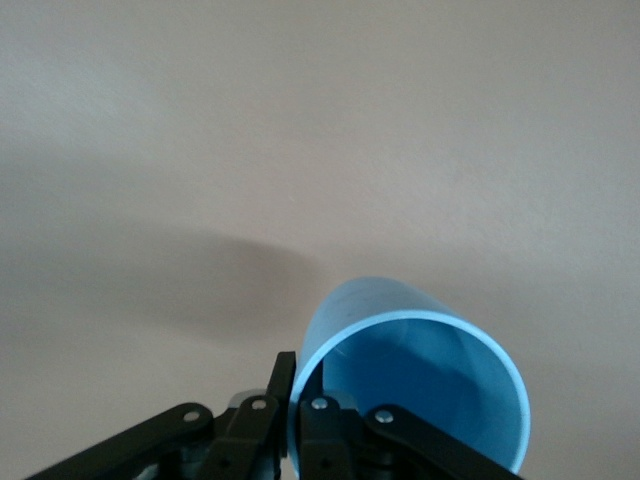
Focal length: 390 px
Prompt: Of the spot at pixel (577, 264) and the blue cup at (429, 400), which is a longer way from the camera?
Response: The spot at pixel (577, 264) is more distant.

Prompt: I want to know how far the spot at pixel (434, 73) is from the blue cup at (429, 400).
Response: Somewhere around 22.6 cm.

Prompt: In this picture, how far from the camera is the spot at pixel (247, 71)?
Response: Looks like 27.0 cm.

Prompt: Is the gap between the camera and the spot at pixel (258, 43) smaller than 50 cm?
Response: Yes

